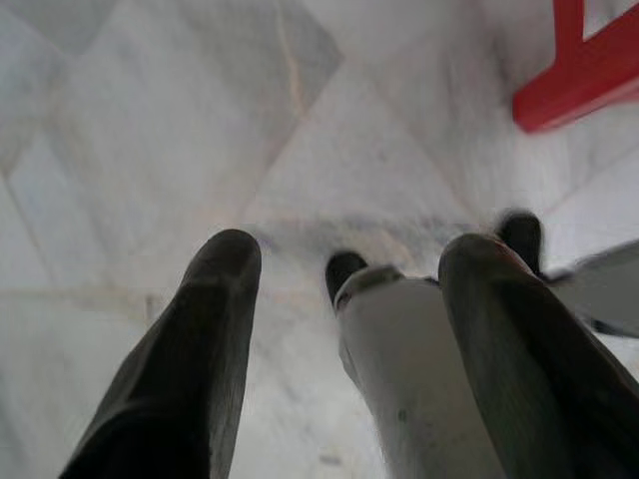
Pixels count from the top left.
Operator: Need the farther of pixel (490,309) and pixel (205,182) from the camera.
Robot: Pixel (205,182).
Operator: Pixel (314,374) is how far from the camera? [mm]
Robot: Around 618 millimetres.
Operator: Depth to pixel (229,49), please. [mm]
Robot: Around 597 millimetres.
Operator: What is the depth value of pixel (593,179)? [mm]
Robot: Around 602 millimetres.
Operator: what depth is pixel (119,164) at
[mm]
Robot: Around 609 millimetres.
